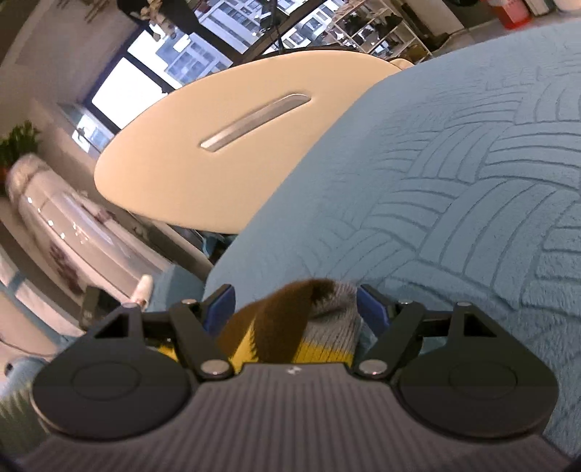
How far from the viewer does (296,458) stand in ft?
0.122

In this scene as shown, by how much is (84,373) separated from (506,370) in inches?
4.26

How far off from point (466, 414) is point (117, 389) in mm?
78

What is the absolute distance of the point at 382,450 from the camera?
37 mm

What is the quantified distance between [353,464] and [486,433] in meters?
0.028

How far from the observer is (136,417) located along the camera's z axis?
4.1 cm

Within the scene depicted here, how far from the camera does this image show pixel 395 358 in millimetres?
62

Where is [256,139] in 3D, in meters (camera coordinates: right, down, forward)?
(-0.107, -0.282, 0.679)

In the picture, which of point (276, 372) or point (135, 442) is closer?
point (135, 442)

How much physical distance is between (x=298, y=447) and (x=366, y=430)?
0.044 feet

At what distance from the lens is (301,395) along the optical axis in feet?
0.164

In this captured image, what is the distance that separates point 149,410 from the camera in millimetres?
42

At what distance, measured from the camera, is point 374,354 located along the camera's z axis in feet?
0.214

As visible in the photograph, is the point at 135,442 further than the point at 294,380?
No

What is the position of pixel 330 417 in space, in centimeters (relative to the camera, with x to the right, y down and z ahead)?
(0.7, 3.4, 4.5)

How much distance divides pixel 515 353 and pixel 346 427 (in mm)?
52

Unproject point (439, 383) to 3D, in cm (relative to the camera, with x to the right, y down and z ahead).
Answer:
(3.2, 3.1, 4.8)

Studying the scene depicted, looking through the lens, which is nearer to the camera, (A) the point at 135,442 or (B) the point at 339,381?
(A) the point at 135,442

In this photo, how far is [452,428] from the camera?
3.6 centimetres

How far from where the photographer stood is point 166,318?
0.292ft

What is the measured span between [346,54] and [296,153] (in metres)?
0.345
